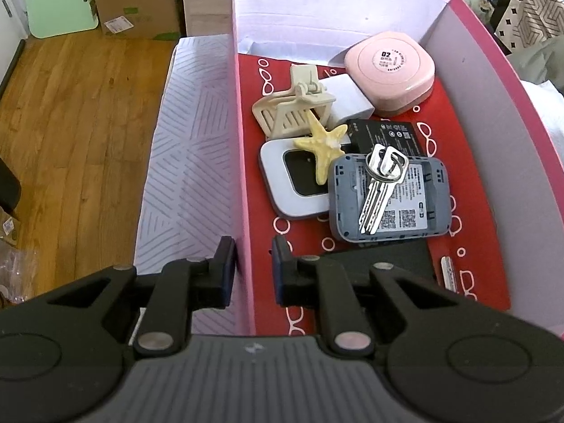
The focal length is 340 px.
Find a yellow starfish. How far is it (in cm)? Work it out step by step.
Pixel: (323, 144)
Edges: (295, 139), (338, 157)
Size in pixels = √((338 - 295)² + (157 - 139)²) = 47 px
Actual size ≈ 3.2 cm
Depth = focal length × actual size / size in pixels = 340 × 3.2 / 47 = 23.1 cm
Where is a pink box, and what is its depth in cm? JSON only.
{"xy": [300, 10], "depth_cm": 26.1}
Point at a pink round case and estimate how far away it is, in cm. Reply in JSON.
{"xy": [387, 65], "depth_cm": 25.8}
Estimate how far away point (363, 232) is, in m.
0.200
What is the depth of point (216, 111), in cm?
25.3
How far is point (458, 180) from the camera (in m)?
0.227
